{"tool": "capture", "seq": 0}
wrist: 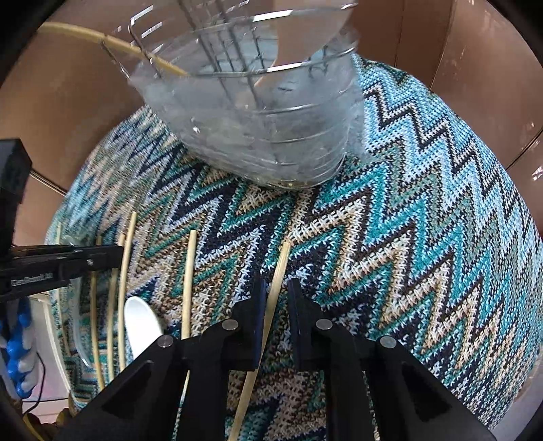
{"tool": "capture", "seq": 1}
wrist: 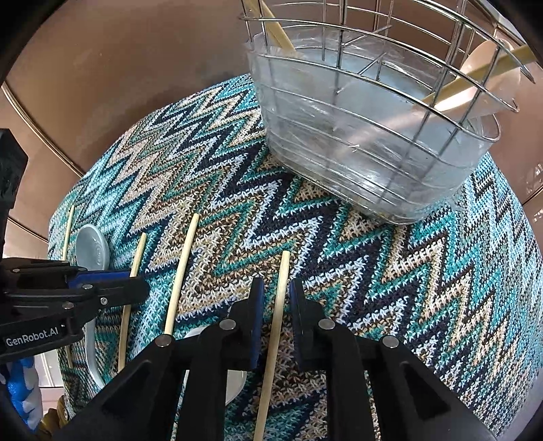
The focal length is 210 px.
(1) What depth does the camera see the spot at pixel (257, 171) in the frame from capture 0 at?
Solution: That's 12.9 cm.
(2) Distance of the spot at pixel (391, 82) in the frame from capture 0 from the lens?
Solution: About 16.4 cm.
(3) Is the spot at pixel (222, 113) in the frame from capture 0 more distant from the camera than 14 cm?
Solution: no
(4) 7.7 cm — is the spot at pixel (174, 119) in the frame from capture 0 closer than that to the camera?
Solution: no
